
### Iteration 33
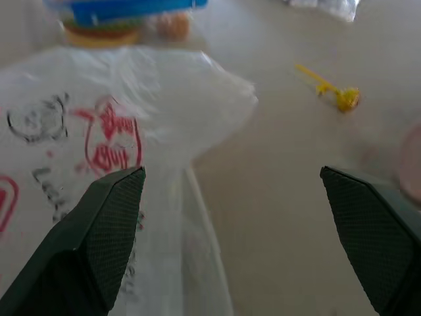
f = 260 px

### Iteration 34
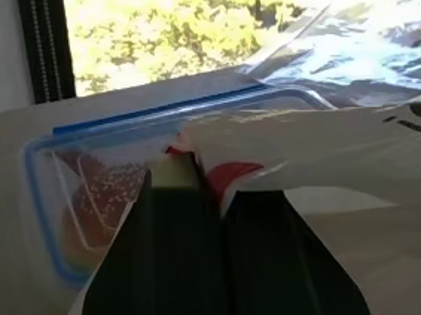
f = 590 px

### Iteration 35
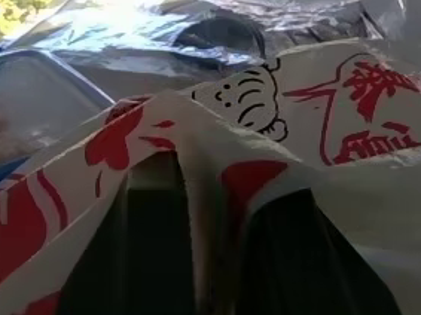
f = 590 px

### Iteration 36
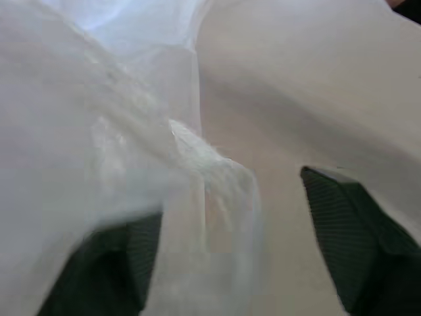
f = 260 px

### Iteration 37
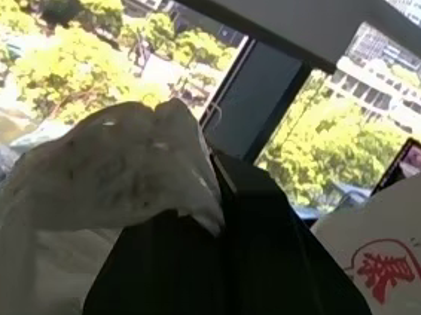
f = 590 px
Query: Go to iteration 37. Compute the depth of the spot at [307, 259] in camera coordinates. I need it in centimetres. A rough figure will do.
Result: 7 cm
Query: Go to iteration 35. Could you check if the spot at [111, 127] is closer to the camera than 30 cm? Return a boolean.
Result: true
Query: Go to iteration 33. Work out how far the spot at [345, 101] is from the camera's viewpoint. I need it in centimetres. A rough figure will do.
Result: 29 cm
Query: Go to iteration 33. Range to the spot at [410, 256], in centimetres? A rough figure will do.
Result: 6 cm
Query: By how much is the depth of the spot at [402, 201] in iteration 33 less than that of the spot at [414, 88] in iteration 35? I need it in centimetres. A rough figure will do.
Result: 7 cm
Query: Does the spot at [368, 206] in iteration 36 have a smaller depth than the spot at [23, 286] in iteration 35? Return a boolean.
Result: true
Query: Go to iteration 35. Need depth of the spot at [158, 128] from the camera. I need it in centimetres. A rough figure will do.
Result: 10 cm
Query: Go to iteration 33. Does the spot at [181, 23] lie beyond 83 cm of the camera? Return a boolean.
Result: false
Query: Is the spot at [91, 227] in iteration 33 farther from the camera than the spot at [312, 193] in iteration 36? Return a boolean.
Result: false
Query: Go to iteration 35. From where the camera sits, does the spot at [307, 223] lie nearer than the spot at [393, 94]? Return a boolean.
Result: true
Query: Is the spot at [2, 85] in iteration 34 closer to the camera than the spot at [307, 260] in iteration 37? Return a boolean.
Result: false
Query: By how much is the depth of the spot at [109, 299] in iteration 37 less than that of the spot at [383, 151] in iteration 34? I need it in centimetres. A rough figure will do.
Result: 3 cm
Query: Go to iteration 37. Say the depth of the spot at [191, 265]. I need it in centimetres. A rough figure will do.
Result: 7 cm
